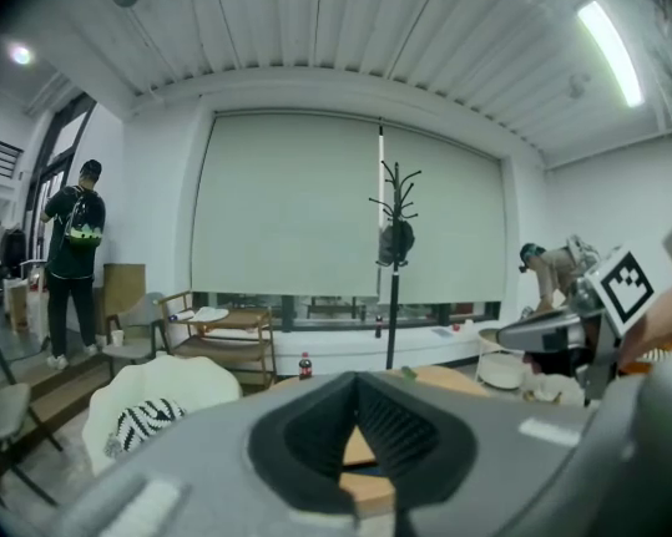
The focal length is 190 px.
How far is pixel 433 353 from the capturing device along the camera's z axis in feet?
4.909

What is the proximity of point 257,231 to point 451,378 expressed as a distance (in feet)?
5.468

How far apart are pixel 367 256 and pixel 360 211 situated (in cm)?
39.2

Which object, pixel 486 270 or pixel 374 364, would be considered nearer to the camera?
pixel 374 364

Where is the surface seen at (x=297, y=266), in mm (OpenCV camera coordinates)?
(-318, -22, 1538)

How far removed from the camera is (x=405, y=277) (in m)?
1.638

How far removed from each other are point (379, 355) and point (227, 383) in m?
1.139

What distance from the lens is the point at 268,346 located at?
119.2 centimetres

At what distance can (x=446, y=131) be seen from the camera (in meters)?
1.584

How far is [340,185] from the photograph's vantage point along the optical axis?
61.14 inches

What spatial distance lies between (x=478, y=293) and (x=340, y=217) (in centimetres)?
168.8

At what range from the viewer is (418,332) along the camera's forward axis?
166.8 centimetres

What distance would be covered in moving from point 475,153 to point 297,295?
2.548 meters

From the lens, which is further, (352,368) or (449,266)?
(449,266)

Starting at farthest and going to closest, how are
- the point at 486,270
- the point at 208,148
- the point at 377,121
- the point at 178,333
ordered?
the point at 486,270 > the point at 377,121 > the point at 208,148 > the point at 178,333

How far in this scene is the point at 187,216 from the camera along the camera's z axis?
134.5cm

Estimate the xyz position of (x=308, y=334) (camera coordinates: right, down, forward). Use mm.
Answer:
(-244, 579, 1586)

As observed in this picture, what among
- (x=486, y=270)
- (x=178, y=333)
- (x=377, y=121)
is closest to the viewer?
(x=178, y=333)

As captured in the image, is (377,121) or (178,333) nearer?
(178,333)

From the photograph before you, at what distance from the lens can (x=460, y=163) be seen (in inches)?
66.22

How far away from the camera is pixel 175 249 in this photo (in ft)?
4.067

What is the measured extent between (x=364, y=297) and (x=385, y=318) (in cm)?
32.6

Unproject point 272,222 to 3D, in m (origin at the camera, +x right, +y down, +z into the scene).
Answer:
(-0.524, -0.383, 1.501)
